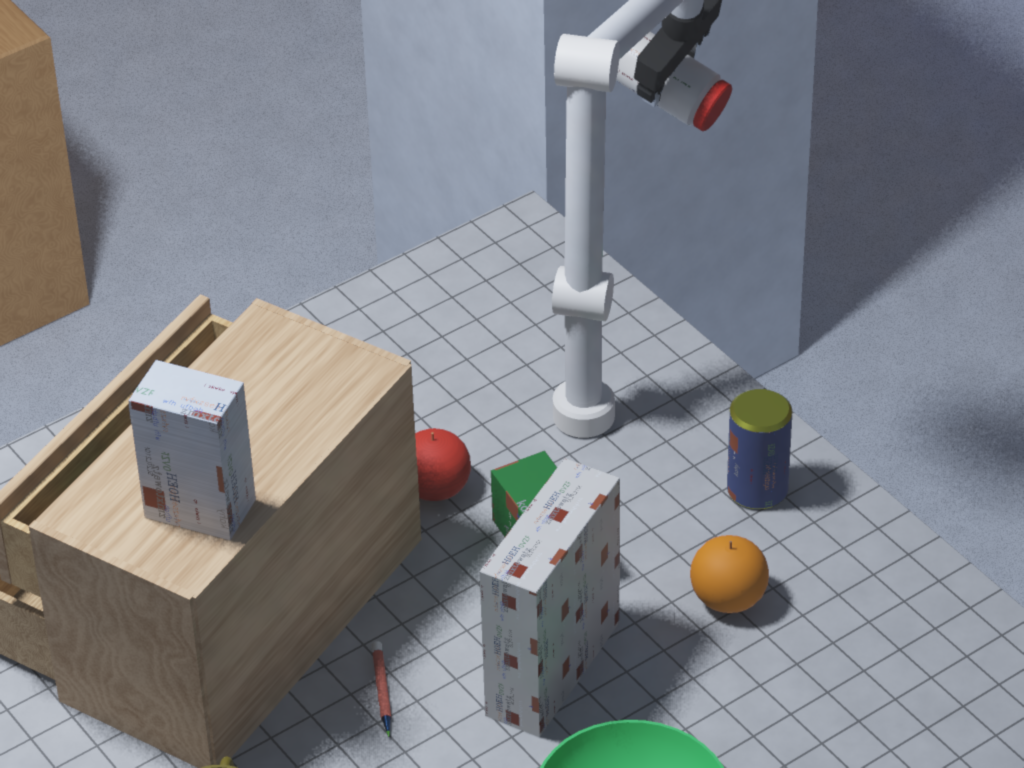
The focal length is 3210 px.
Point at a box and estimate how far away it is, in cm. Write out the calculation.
Pixel: (193, 449)
Edge pixels: (136, 456), (249, 444)
Apparent span = √((249 − 136)² + (456 − 444)²) = 114 px
True span ≈ 10.7 cm
Depth = focal length × true span / apparent span = 3210 × 10.7 / 114 = 301.3 cm
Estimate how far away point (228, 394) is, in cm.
298.1
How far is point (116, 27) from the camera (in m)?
5.480
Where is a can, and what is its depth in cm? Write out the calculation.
Pixel: (759, 448)
Edge pixels: (757, 508), (761, 389)
Apparent span = √((761 − 757)² + (508 − 389)²) = 119 px
True span ≈ 13.2 cm
Depth = focal length × true span / apparent span = 3210 × 13.2 / 119 = 356.1 cm
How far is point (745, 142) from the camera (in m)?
4.466
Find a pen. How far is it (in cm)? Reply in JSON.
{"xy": [381, 685], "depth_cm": 324.3}
